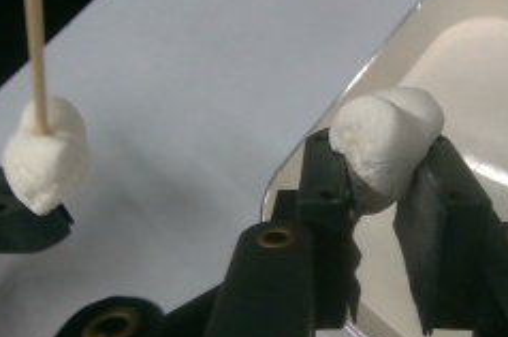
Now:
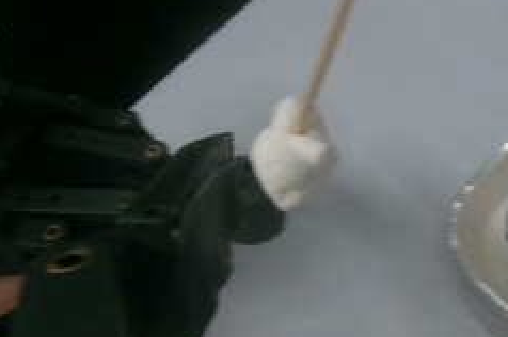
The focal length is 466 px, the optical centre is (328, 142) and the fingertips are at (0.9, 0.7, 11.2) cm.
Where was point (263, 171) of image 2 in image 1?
[10, 177]
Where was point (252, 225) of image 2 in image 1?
[21, 233]
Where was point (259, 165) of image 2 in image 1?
[7, 171]
